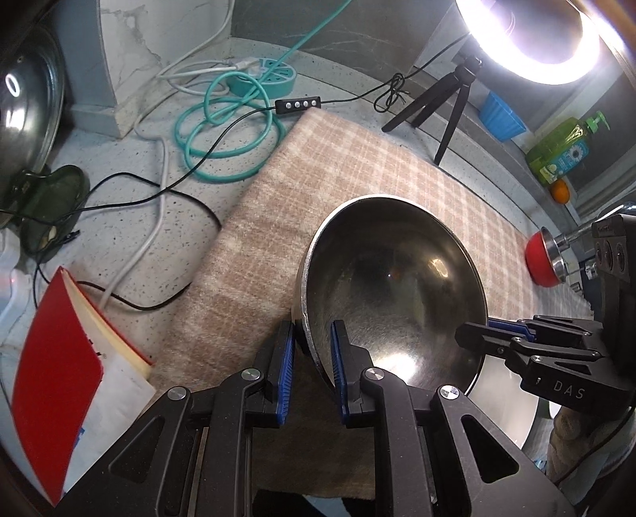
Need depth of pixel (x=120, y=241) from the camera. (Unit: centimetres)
~19.2 centimetres
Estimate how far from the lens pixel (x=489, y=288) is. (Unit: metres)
~0.258 metres
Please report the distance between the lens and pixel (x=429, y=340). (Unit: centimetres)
~16.2 centimetres
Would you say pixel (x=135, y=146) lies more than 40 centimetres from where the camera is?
Nope
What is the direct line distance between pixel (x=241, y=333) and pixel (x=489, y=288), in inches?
~11.6 inches
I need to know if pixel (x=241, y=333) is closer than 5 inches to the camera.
Nope
